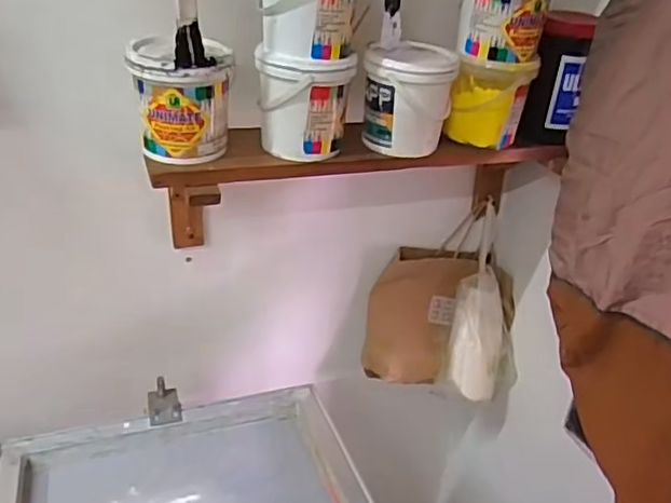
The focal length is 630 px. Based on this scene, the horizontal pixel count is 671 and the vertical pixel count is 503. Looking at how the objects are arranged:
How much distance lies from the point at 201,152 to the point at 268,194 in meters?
0.279

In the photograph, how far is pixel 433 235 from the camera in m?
1.173

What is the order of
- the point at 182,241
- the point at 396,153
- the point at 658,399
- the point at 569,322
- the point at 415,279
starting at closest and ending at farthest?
the point at 658,399 < the point at 569,322 < the point at 396,153 < the point at 182,241 < the point at 415,279

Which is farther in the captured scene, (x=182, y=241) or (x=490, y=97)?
(x=182, y=241)

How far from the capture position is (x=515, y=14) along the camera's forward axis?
0.796m

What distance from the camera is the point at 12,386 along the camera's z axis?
3.441 feet

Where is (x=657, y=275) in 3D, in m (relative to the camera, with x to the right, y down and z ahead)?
(0.331, 0.025, 0.651)

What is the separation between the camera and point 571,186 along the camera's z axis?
28.70 inches

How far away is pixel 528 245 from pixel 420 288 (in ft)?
0.678

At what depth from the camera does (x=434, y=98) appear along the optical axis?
822 millimetres

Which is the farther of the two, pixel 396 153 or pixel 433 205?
pixel 433 205

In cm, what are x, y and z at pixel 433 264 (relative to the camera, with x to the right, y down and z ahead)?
(17.5, 2.4, 113.1)

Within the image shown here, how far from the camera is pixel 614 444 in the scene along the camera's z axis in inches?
29.95

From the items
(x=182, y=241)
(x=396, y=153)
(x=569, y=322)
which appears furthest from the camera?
(x=182, y=241)

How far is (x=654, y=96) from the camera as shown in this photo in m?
0.628

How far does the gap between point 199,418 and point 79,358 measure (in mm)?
259

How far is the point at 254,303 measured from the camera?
44.16 inches

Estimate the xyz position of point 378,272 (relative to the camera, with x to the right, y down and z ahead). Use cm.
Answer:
(7.9, 3.9, 117.2)

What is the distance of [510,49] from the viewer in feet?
2.683

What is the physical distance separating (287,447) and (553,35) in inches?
26.87

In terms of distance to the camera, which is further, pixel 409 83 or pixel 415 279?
pixel 415 279

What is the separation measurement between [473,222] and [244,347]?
479 millimetres

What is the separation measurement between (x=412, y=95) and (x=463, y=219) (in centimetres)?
41.0
